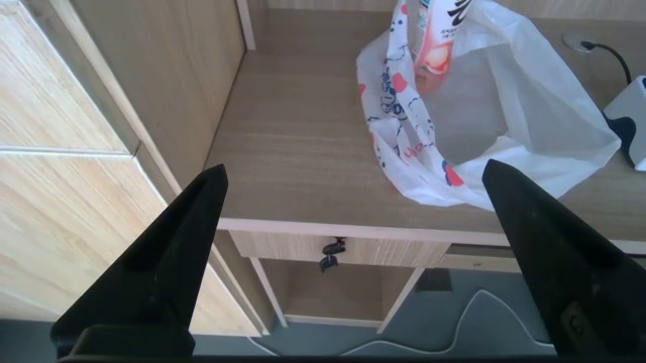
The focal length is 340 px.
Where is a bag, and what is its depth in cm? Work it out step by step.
Location: (510, 112)
Endpoints: (381, 166), (552, 48)
Apparent size = sqrt((552 - 381)**2 + (166 - 48)**2) = 208 px
Real size ~ 26.2 cm
Depth = focal length * real size / apparent size = 340 * 26.2 / 208 = 42.8 cm
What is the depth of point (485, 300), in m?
1.002
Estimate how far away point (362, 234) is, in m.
0.380
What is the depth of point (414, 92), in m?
0.383
